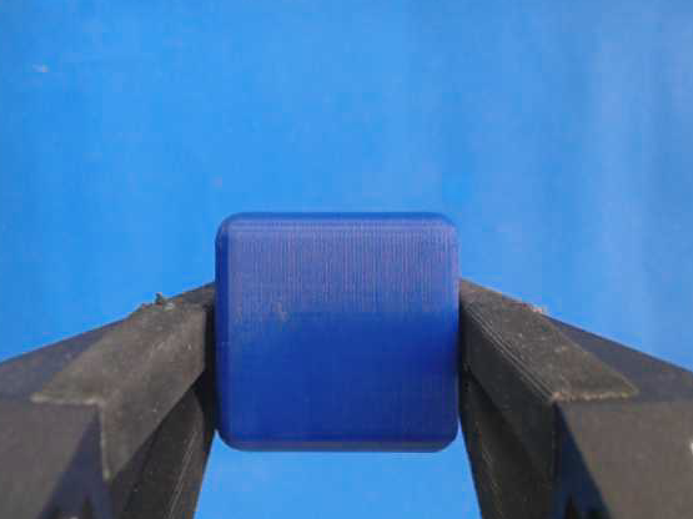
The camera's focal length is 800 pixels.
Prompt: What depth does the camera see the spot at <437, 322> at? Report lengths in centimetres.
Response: 13.6 centimetres

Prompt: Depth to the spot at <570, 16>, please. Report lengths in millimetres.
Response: 348 millimetres

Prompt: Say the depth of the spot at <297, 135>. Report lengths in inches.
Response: 13.8 inches

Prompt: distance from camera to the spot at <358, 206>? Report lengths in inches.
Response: 13.9 inches

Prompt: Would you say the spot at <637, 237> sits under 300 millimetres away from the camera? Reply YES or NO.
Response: NO

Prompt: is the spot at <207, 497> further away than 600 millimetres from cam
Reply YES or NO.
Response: NO

